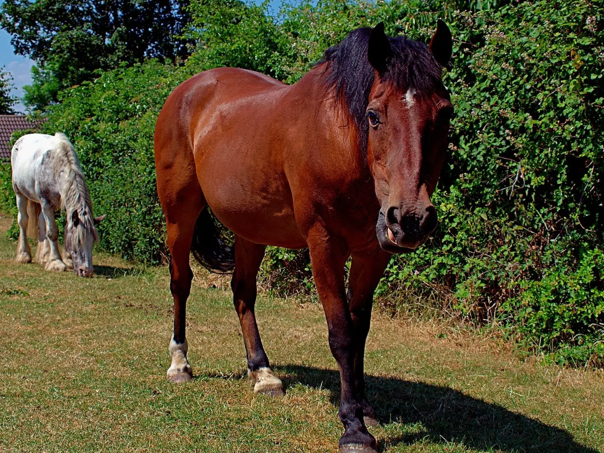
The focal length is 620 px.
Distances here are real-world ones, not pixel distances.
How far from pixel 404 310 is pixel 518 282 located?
155cm

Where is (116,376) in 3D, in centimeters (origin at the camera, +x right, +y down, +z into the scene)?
(-144, 116, 475)

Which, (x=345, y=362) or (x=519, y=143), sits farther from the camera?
(x=519, y=143)

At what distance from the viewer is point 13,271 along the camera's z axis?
966 cm

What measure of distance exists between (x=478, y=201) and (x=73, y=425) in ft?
12.8

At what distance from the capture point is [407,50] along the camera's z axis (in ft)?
9.75

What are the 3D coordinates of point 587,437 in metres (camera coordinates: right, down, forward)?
(1.72, 1.27, 3.77)

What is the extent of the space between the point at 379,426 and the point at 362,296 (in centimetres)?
81

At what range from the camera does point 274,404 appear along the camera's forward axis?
4232 mm

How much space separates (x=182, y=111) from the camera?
4.97 m

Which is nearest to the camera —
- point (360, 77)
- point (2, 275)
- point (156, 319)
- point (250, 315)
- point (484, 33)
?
point (360, 77)

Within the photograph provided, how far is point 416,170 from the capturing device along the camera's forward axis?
8.83ft

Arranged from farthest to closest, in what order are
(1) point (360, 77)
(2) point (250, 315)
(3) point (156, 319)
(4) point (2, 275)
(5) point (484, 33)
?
1. (4) point (2, 275)
2. (3) point (156, 319)
3. (5) point (484, 33)
4. (2) point (250, 315)
5. (1) point (360, 77)

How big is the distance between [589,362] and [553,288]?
0.65 metres

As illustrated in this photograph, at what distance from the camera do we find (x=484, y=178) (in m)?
5.65

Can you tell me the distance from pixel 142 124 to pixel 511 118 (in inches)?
272

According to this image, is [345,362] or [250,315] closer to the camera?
[345,362]

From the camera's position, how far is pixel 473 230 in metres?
5.68

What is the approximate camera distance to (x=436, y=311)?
6248mm

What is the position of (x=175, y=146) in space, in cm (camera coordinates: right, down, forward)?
(-101, -64, 490)

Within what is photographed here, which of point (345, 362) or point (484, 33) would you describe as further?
point (484, 33)

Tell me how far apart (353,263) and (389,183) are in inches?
47.6

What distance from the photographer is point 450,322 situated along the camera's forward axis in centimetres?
611
